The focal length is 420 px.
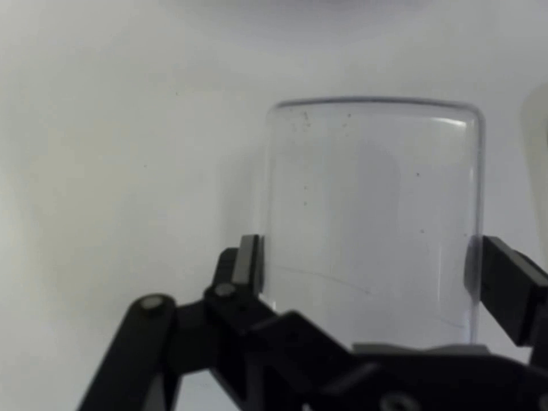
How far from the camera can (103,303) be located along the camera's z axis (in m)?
0.279

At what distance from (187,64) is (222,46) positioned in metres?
0.025

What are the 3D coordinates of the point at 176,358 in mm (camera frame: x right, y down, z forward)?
(-26, 41, 112)

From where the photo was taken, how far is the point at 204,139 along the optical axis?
0.267 m

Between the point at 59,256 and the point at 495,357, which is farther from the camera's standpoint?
the point at 59,256

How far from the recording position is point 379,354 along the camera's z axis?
0.097 meters

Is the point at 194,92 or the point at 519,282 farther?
the point at 194,92

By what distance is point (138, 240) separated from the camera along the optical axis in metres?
0.275

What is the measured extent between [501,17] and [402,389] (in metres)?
0.249

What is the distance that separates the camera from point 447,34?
0.814 feet

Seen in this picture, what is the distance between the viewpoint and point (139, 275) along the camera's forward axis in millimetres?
276

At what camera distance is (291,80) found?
25.9 centimetres

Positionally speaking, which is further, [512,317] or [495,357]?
[512,317]

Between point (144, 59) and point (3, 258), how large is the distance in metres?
0.163

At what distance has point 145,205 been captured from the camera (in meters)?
0.273

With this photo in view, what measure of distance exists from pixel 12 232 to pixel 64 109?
0.293 feet

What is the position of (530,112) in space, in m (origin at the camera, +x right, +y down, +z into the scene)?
(0.152, -0.055, 0.244)

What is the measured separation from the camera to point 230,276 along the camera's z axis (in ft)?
0.434

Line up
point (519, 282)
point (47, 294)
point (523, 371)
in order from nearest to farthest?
point (523, 371), point (519, 282), point (47, 294)

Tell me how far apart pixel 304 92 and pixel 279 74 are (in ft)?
0.063

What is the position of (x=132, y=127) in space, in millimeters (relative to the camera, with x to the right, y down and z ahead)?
(-91, -50, 271)

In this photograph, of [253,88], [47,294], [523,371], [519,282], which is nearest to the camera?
[523,371]

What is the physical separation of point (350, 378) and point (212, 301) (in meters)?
0.049
